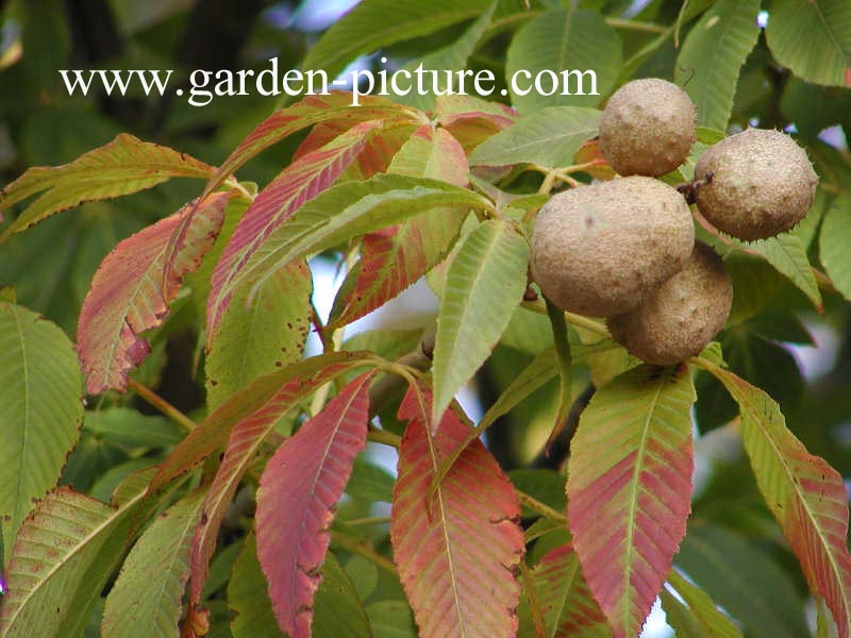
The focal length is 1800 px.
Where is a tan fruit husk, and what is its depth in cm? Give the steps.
Position in the image: (679, 312)
Opposite edges: (631, 353), (726, 270)
Span in the image = √((726 - 631)² + (353 - 270)²) = 126 px
Real span ≈ 3.8 cm
Depth = focal length × real span / span in the image = 1800 × 3.8 / 126 = 54.3 cm
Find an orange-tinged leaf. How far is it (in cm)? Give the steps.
Position in the image: (247, 451)
Opposite edges: (189, 602), (317, 357)
Span in the image = √((317 - 189)² + (602 - 357)²) = 276 px
Real span ≈ 8.7 cm
Depth = focal length × real span / span in the image = 1800 × 8.7 / 276 = 56.7 cm
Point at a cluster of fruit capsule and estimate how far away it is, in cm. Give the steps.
Position in the image: (656, 224)
Opposite edges: (580, 314), (750, 129)
Span in the image = √((750 - 580)² + (314 - 129)²) = 251 px
Real span ≈ 7.5 cm
Depth = focal length × real span / span in the image = 1800 × 7.5 / 251 = 53.8 cm
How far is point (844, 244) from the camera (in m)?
0.745
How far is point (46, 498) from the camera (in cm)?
61.5
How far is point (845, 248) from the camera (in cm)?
74.2
